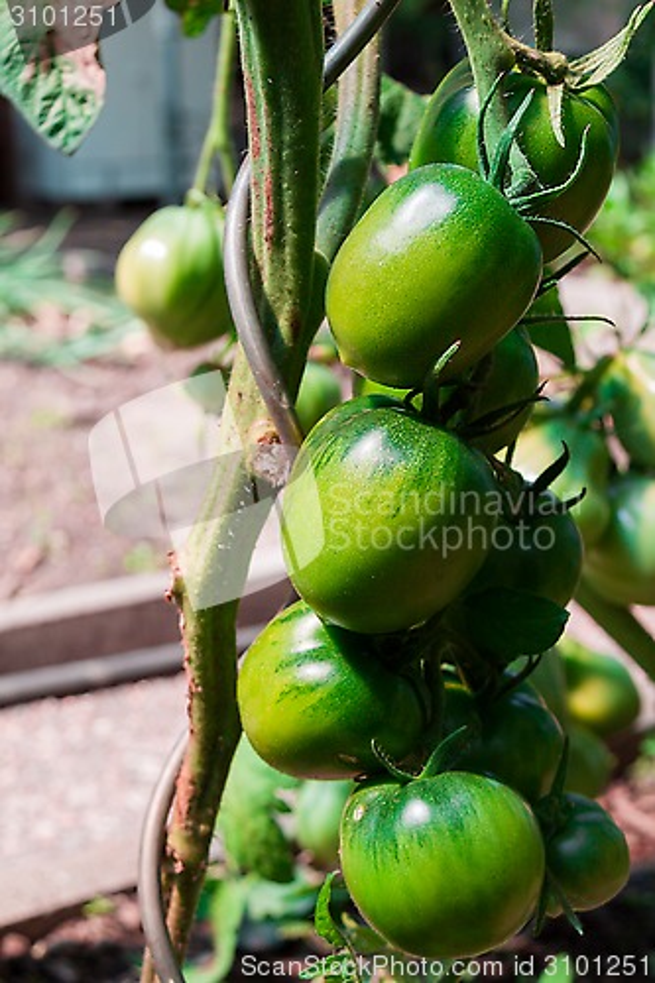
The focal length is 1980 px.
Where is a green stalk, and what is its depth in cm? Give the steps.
Position in the image: (221, 113)
Opposite edges: (203, 193), (231, 10)
Span in pixels = √((231 - 203)² + (193 - 10)²) = 185 px
Actual span ≈ 8.1 cm
Depth = focal length × actual span / span in pixels = 1980 × 8.1 / 185 = 86.7 cm
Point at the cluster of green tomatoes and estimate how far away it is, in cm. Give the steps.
Position in the image: (441, 529)
Opposite edges: (433, 97), (449, 954)
Span in pixels = √((449 - 433)² + (954 - 97)²) = 857 px
Actual span ≈ 23.0 cm
Depth = focal length × actual span / span in pixels = 1980 × 23.0 / 857 = 53.1 cm
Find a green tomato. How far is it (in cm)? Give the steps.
Position in the image: (384, 516)
Opposite edges: (368, 632), (400, 404)
Span in pixels = √((400 - 368)² + (632 - 404)²) = 230 px
Actual span ≈ 6.0 cm
Depth = focal length × actual span / span in pixels = 1980 × 6.0 / 230 = 51.7 cm
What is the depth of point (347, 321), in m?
0.52
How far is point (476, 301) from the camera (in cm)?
50.0
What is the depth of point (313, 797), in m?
0.89
